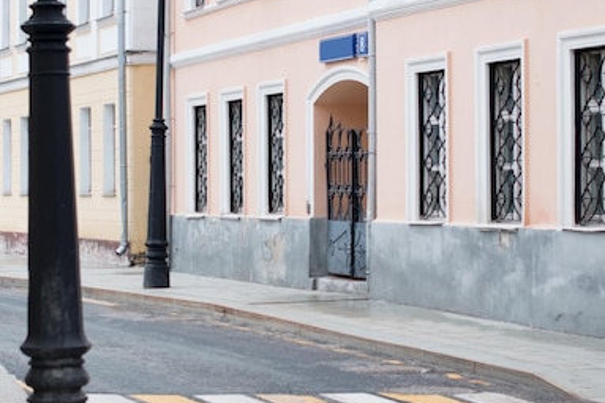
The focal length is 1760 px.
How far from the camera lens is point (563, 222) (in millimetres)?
18444

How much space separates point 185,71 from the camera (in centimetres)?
3081

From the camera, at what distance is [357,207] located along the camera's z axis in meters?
24.7

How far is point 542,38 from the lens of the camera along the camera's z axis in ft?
62.2

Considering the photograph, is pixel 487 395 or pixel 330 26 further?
pixel 330 26

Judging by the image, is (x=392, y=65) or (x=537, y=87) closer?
(x=537, y=87)

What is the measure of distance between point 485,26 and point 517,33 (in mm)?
774

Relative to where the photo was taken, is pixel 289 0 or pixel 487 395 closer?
pixel 487 395

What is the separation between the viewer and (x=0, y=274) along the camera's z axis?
32.6 m

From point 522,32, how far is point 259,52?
8.63m

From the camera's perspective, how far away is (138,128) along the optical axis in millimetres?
33263

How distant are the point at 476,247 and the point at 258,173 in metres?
7.72

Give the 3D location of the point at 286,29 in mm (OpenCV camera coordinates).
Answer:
(-235, -2573, 26217)

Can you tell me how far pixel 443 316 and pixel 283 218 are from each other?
6.36m

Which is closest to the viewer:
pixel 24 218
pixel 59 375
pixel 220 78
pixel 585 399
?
pixel 59 375

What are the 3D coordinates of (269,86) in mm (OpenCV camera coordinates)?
(-512, -1782, 27119)

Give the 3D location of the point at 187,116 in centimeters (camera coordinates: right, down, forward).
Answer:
(-203, -150, 3081)

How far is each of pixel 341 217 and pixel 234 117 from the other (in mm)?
4521

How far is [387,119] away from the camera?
74.9 feet

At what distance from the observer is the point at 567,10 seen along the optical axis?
60.5 feet

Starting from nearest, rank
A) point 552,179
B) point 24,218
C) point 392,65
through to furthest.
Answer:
point 552,179 → point 392,65 → point 24,218

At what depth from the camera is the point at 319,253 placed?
25488 millimetres

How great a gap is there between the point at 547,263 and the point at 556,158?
1103 mm
